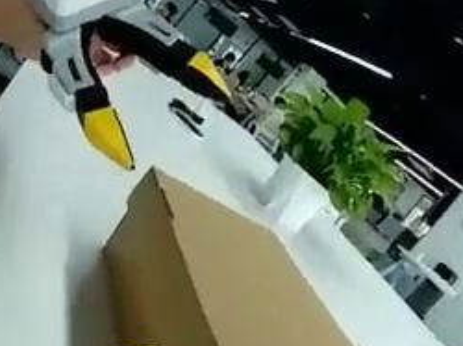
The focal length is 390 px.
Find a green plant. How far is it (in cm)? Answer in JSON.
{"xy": [326, 135], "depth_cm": 82.8}
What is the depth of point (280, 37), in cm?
538.3
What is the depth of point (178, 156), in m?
0.734
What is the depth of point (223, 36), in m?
5.352
